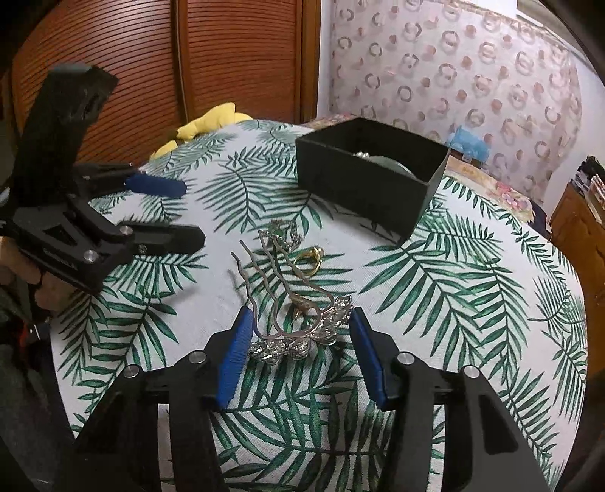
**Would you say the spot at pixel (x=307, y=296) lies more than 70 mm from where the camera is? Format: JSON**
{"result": true}

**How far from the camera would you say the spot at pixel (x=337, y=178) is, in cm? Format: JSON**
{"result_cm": 19.9}

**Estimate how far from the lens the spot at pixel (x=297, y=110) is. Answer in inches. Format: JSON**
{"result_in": 48.4}

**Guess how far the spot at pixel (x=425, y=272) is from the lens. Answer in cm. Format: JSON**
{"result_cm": 16.4}

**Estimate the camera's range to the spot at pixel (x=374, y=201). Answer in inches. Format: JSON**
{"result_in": 7.4}

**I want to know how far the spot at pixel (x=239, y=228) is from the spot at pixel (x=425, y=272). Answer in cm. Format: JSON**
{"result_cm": 16.0}

